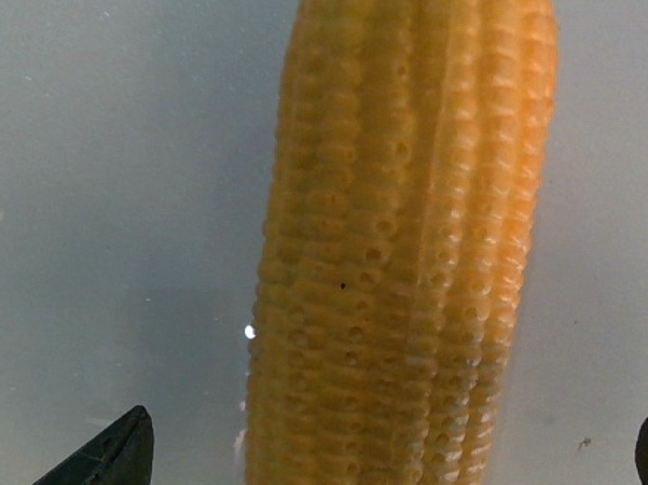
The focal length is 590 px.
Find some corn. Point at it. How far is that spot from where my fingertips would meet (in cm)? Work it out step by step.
Where the fingertips would meet: at (392, 432), depth ≈ 10.0 cm
Corn: at (397, 279), depth ≈ 9.1 cm
Ahead = object depth − fingertip depth = 9.1 − 10.0 = -0.9 cm
Right of the fingertips ≈ 0.0 cm
Down from the fingertips ≈ -2.6 cm
Straight-line distance = √(ahead² + right² + down²) = √((-0.9)² + 0.0² + (-2.6)²) = 2.8 cm
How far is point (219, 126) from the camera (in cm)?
13.6
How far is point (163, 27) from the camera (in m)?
0.133
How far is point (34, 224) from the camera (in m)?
0.137
